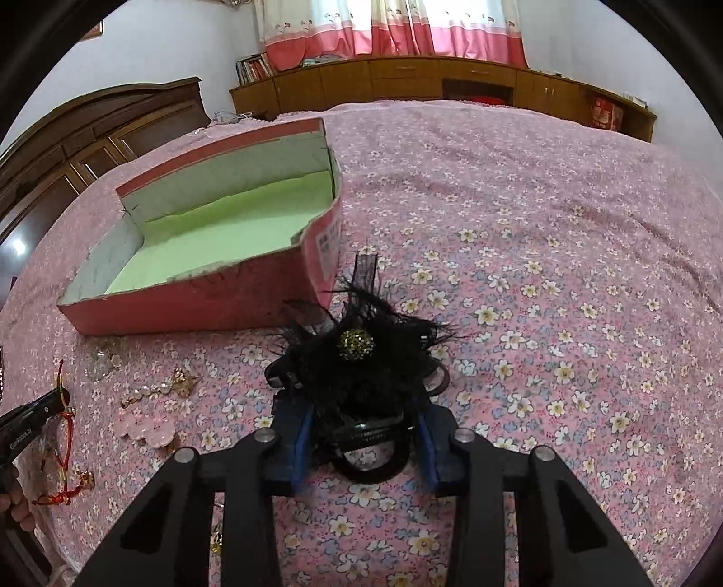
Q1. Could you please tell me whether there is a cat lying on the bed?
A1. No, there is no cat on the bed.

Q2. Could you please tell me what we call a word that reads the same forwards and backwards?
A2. A word that reads the same forwards and backwards is called a palindrome.

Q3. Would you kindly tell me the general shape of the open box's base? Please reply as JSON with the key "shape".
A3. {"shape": "rectangular"}

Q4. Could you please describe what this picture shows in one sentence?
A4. A gripper is reaching for a fluffy black hair accessory on a flower-patterned bedspread, with an open box and a few small pieces of jewellery nearby.

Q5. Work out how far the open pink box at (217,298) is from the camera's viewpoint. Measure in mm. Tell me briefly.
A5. 133 mm from the camera.

